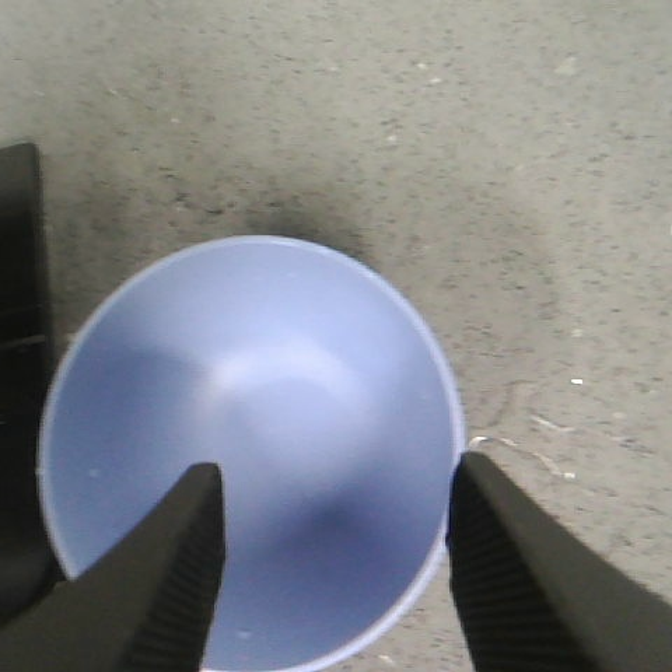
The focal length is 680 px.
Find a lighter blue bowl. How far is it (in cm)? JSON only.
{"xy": [249, 445], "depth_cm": 30.0}
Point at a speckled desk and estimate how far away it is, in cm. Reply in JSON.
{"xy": [588, 210], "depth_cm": 31.5}
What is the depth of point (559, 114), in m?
0.329
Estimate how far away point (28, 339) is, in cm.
33.4
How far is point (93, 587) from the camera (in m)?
0.077
